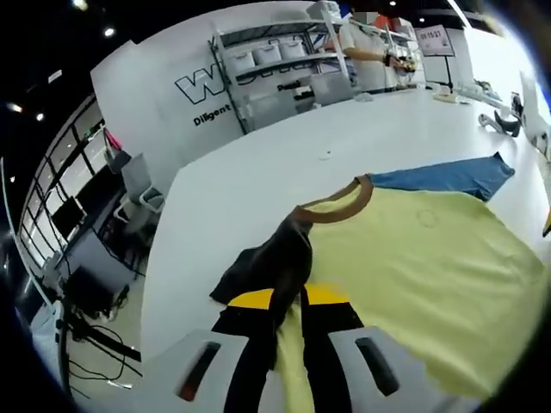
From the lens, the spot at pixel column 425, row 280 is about 134 millimetres away.
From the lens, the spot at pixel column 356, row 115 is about 645 millimetres away.
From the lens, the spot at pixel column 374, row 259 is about 179 millimetres away.
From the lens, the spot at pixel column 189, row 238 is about 326 millimetres away.
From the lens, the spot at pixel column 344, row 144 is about 440 millimetres away.
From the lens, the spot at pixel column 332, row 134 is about 529 millimetres away.
